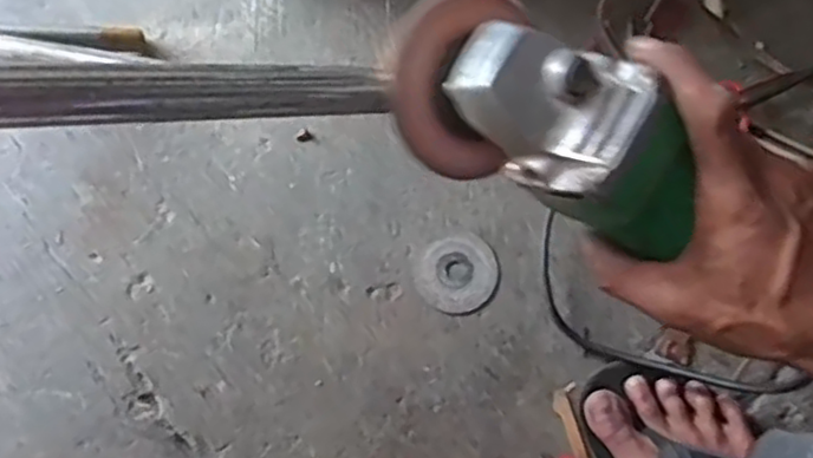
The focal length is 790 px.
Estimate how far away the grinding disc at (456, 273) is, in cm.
67.3
